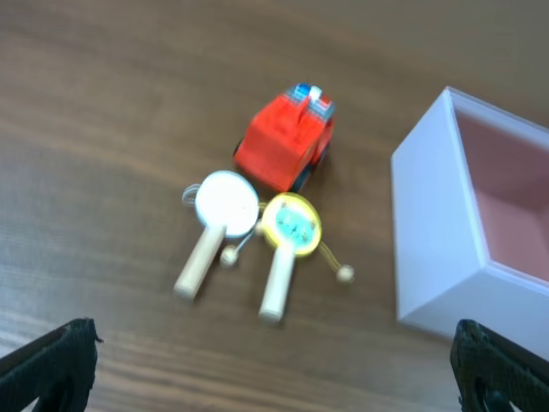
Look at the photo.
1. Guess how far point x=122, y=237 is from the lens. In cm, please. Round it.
Around 25 centimetres.
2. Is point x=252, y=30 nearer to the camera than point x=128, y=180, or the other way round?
Point x=128, y=180 is nearer.
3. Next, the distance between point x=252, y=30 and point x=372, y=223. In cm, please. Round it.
My estimate is 30 centimetres.
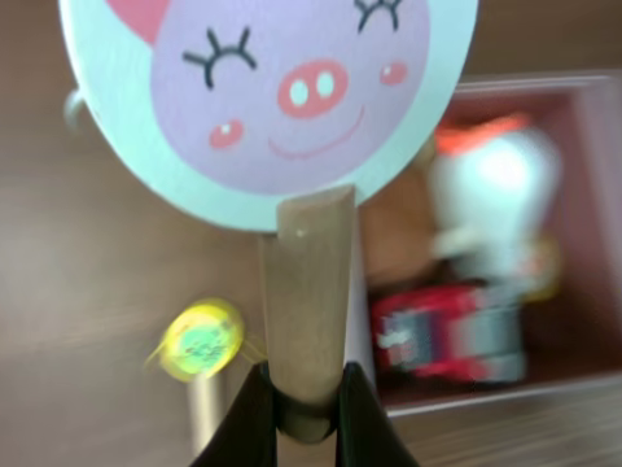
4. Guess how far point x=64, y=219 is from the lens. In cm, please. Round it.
Around 32 centimetres.
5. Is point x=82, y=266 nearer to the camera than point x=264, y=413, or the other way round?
Point x=264, y=413 is nearer.
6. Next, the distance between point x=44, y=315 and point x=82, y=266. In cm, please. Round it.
My estimate is 4 centimetres.
